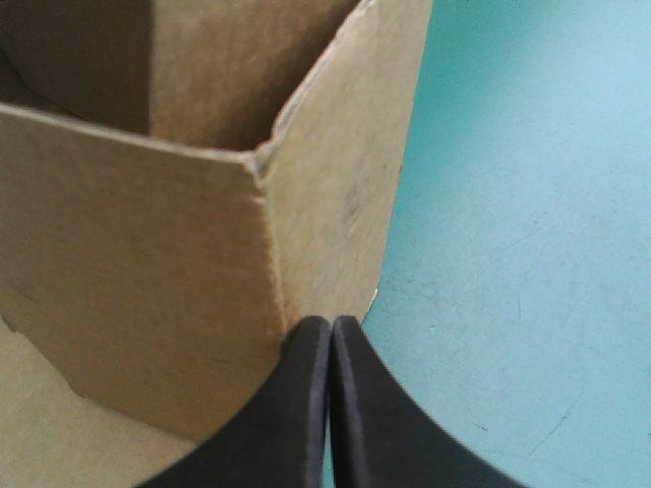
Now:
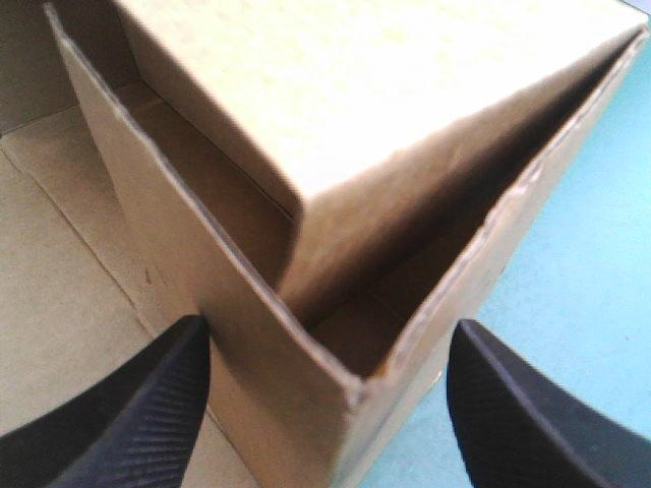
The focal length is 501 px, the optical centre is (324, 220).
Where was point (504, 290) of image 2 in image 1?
[423, 205]
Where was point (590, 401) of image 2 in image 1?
[516, 284]
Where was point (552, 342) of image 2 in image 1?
[475, 241]
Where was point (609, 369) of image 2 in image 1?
[529, 252]
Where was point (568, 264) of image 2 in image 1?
[478, 169]
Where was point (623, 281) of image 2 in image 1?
[529, 172]
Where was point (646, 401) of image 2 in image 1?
[566, 272]
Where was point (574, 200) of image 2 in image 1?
[475, 111]
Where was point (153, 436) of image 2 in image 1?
on the gripper
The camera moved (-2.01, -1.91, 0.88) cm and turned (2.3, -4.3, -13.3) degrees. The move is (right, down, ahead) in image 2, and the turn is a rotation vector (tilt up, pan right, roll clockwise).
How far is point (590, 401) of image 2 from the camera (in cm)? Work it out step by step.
In image 1: (516, 284)
Lens distortion: small
Without the rotation = (516, 284) rotated by (-2.3, 4.3, 13.3) degrees = (539, 355)
Disparity in x = 539 - 590 = -51 px
Pixels from centre = 539 - 324 = 215 px
Depth = (focal length · move right - pixels from centre · move ahead) / disparity = (501 · (-2.01) - 215 · 0.88) / (-51) = (-1007.01 - 189.2) / (-51) = -1196.21 / (-51) = 23.5 cm
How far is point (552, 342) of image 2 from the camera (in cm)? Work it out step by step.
In image 1: (475, 241)
Lens distortion: small
Without the rotation = (475, 241) rotated by (-2.3, 4.3, 13.3) degrees = (506, 301)
Disparity in x = 506 - 552 = -46 px
Pixels from centre = 506 - 324 = 182 px
Depth = (focal length · move right - pixels from centre · move ahead) / disparity = (501 · (-2.01) - 182 · 0.88) / (-46) = (-1007.01 - 160.16) / (-46) = -1167.17 / (-46) = 25.4 cm
